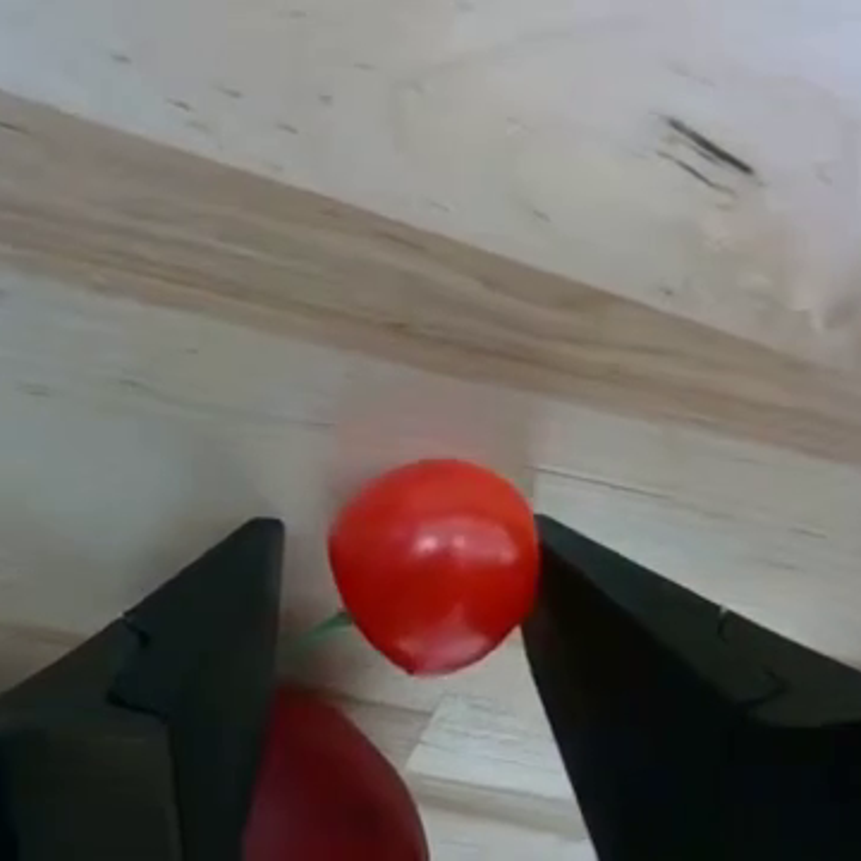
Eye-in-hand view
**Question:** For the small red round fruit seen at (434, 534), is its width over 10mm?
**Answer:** Yes

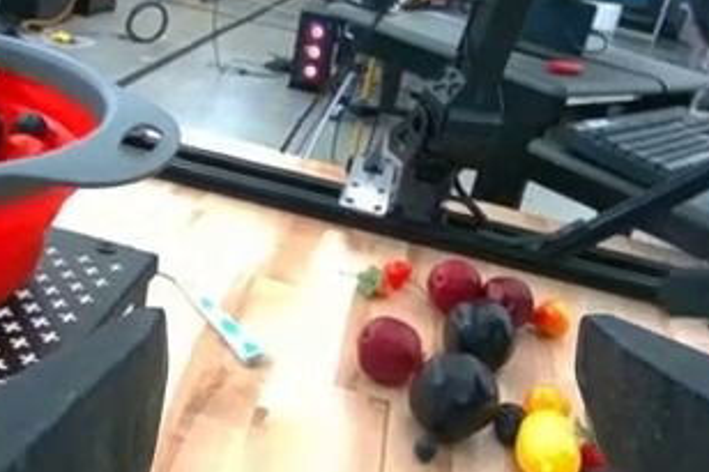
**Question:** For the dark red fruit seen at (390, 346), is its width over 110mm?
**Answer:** No

